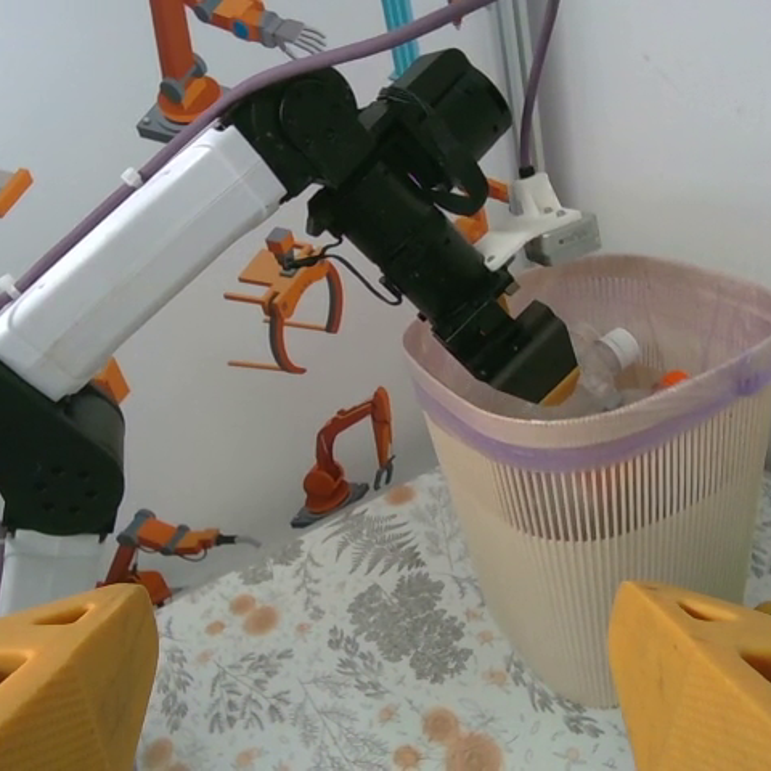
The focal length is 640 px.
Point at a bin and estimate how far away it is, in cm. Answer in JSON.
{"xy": [575, 506], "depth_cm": 40.9}
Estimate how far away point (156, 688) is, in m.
0.652
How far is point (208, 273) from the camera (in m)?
0.732
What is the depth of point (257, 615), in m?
0.706
